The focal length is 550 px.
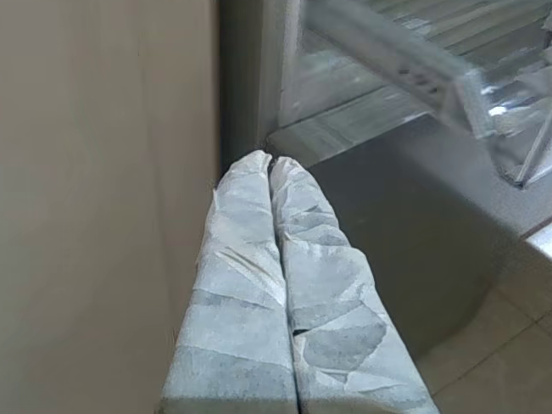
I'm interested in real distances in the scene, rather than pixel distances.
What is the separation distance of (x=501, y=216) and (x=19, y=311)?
773 millimetres

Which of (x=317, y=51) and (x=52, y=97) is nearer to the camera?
(x=52, y=97)

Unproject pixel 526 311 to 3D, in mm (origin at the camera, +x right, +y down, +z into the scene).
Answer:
(596, 251, 1403)

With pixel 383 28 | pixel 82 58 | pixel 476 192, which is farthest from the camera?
pixel 476 192

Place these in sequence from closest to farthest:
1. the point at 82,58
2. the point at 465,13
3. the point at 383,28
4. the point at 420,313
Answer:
the point at 82,58 < the point at 383,28 < the point at 465,13 < the point at 420,313

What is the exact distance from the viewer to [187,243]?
63.0 cm

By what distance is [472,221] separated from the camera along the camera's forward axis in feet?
2.95

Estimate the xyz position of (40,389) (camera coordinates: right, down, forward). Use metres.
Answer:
(-0.279, 0.215, 0.630)

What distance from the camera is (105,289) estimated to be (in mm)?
590

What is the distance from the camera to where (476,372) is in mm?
1269

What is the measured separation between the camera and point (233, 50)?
0.51 metres

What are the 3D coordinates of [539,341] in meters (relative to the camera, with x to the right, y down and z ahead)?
(0.600, 0.308, 1.344)

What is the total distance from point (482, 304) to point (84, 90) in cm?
122.4

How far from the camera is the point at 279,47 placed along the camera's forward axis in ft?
1.65

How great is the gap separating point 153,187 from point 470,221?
0.55 meters

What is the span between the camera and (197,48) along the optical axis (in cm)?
46.6

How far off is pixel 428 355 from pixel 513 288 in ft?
1.07

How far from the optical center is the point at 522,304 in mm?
1419

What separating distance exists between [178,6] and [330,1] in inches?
6.63

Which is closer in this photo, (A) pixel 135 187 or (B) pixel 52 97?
(B) pixel 52 97

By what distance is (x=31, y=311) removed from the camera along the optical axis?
0.54 m

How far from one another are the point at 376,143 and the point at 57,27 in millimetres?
328

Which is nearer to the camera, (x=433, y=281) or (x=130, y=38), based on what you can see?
(x=130, y=38)
